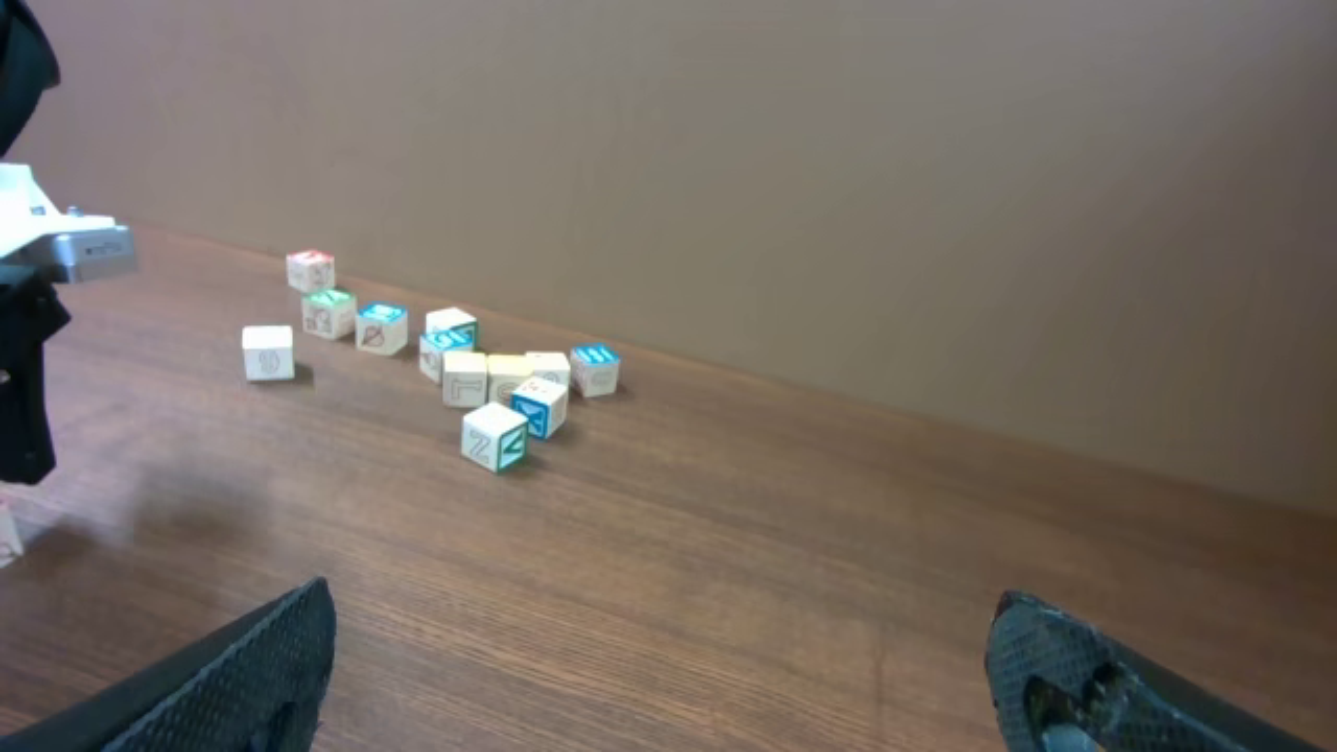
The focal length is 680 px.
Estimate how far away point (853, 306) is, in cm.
60.1
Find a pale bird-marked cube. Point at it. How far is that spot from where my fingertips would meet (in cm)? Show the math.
Where the fingertips would meet: at (660, 622), depth ~ 9.5 cm
Pale bird-marked cube: at (494, 437), depth ~ 41.9 cm
Forward = object depth - fingertip depth = 41.9 - 9.5 = 32.4 cm
Right of the fingertips ~ -10.4 cm
Down from the fingertips ~ 0.5 cm
Distance = sqrt(forward**2 + right**2 + down**2) = sqrt(32.4**2 + (-10.4)**2 + 0.5**2) = 34.0 cm
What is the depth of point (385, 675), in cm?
28.8
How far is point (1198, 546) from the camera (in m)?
0.51
